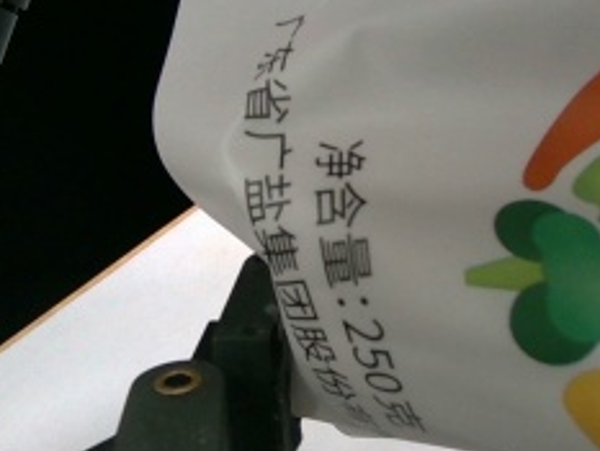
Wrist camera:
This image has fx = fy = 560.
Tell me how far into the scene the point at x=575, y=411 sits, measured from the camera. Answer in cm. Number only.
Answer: 5.7
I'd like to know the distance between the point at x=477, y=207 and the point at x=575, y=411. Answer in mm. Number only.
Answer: 24
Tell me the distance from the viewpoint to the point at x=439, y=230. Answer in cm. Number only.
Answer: 6.2
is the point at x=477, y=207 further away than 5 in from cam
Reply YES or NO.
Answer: NO
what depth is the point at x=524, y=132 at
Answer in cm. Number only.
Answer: 5.8
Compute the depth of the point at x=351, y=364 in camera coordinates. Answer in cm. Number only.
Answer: 7.1
